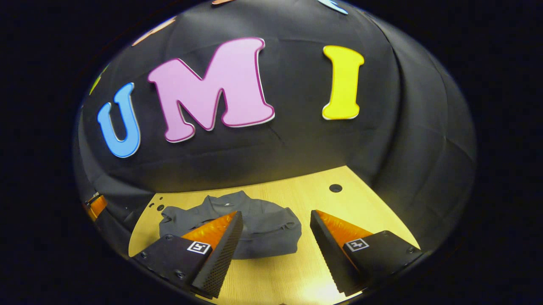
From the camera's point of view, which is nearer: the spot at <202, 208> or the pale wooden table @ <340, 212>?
the pale wooden table @ <340, 212>
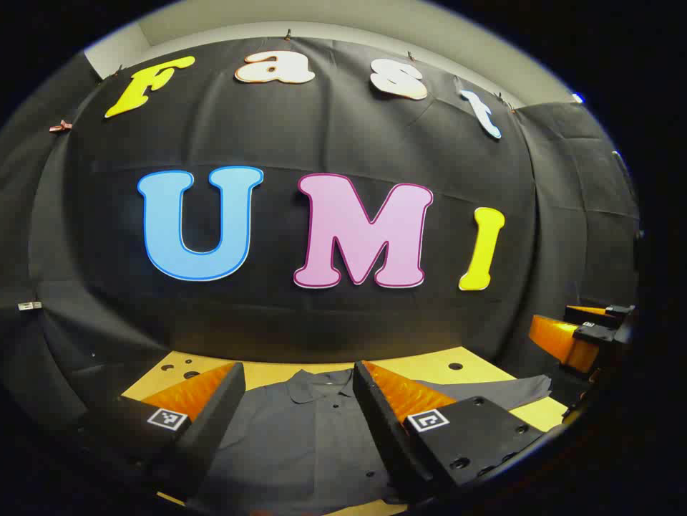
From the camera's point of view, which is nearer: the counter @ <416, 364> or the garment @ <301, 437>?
the garment
